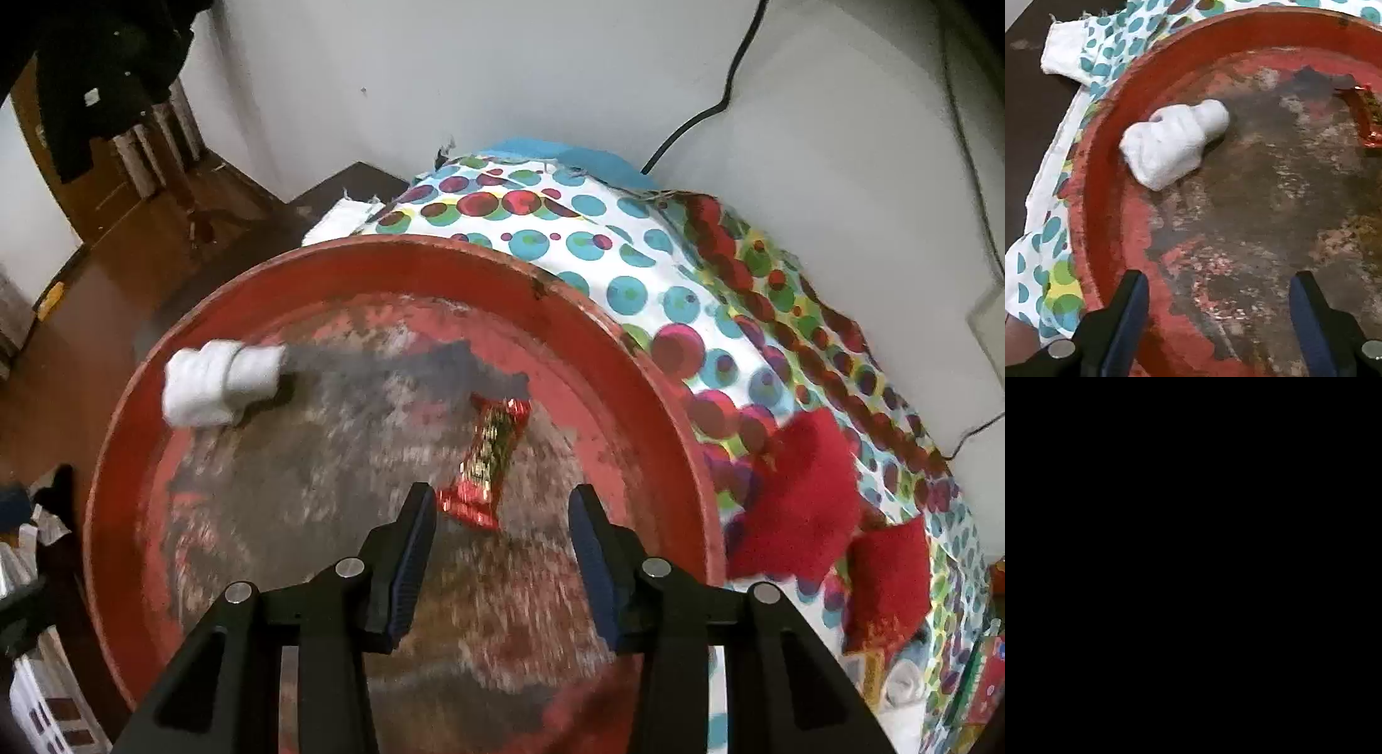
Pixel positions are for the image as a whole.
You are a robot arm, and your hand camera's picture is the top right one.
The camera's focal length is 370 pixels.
<question>Ranking the rolled white sock @ (x=1173, y=138) and the red snack bar wrapper @ (x=1370, y=120) by distance from the camera, which comes out farther? Format: JSON</question>
<answer>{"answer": "red snack bar wrapper"}</answer>
<question>Test: the rolled white sock @ (x=1173, y=138) width greater than 3 in? Format: JSON</question>
<answer>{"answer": false}</answer>
<question>Estimate the camera's range to the large round red tray @ (x=1104, y=138). Answer in inches. No need to be exact. Format: JSON</question>
<answer>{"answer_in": 9}</answer>
